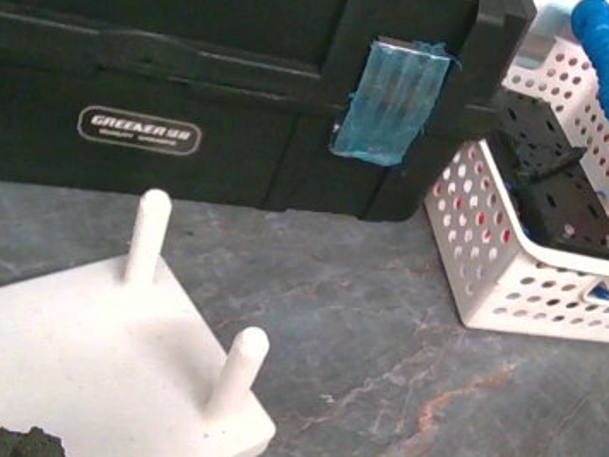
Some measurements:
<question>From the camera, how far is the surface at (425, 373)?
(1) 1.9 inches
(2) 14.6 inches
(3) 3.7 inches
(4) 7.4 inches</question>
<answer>(2)</answer>
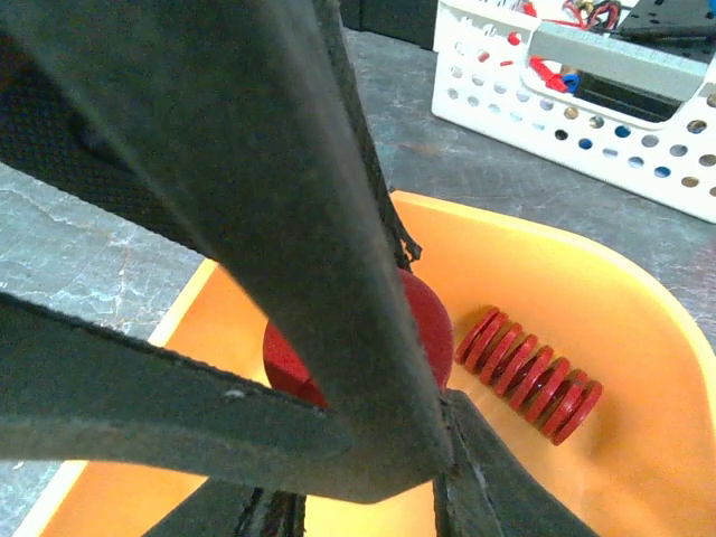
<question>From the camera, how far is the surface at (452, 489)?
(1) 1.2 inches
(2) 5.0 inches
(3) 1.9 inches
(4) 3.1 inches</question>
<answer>(4)</answer>
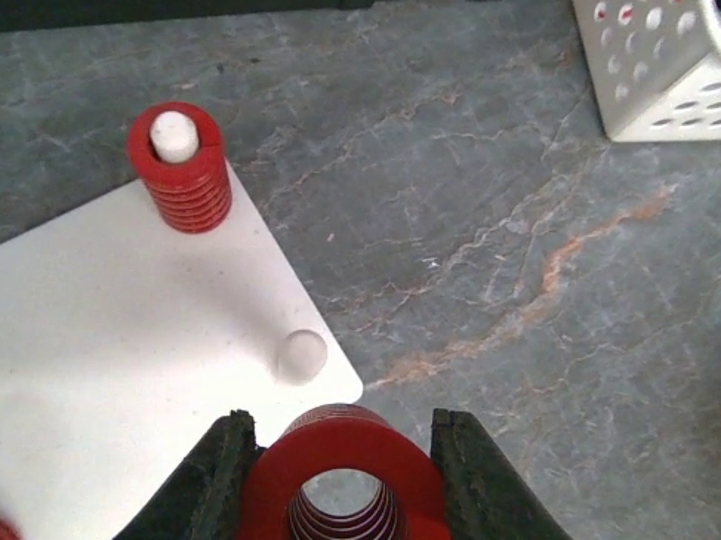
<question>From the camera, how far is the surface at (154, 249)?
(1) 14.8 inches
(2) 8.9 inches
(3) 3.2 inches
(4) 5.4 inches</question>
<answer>(2)</answer>
